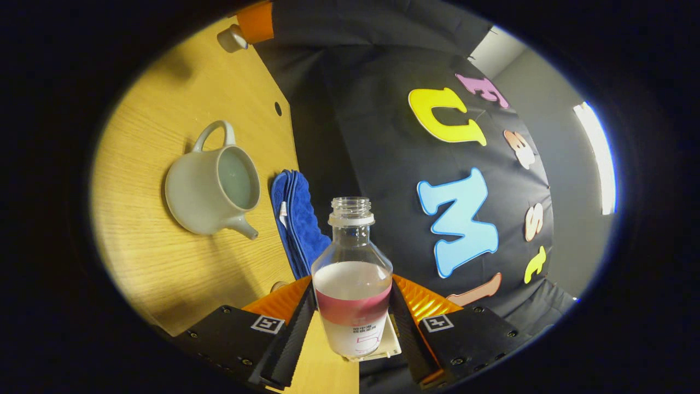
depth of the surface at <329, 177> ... 54 centimeters
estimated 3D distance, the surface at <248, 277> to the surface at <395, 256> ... 42 centimeters
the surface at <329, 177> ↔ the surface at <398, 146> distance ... 25 centimeters
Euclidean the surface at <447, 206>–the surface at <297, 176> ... 45 centimeters
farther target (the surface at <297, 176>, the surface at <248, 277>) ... the surface at <297, 176>
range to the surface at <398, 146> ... 53 centimeters
